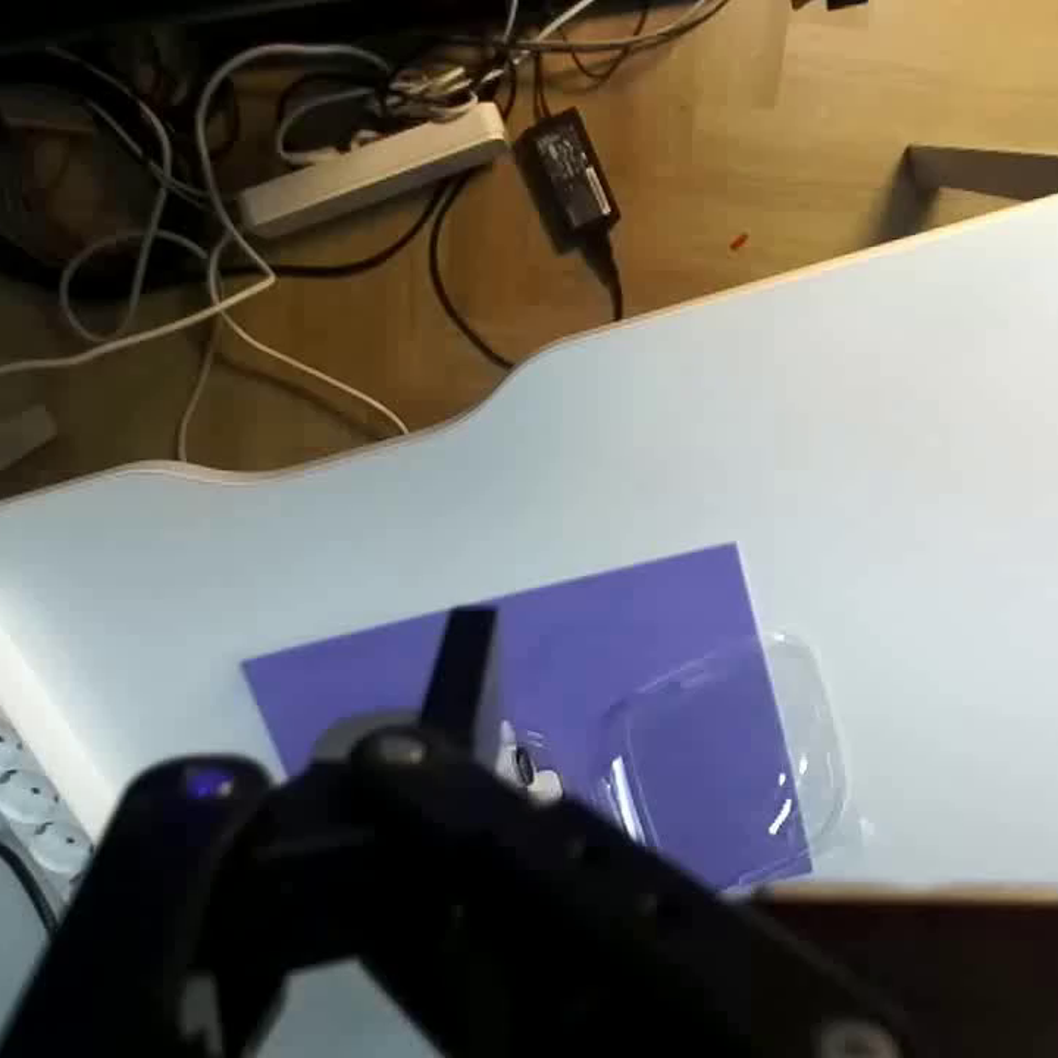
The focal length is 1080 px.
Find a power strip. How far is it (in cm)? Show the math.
Pixel: (440, 149)
Edges: (239, 221), (503, 125)
Apparent size = sqrt((503 - 239)^2 + (221 - 125)^2) = 281 px
Actual size ≈ 32.2 cm
Depth = focal length * actual size / apparent size = 1080 * 32.2 / 281 = 123.8 cm
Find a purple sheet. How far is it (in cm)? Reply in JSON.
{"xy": [595, 634], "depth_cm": 68.6}
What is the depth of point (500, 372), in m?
1.378
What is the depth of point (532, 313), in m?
1.349
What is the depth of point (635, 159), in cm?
129.2
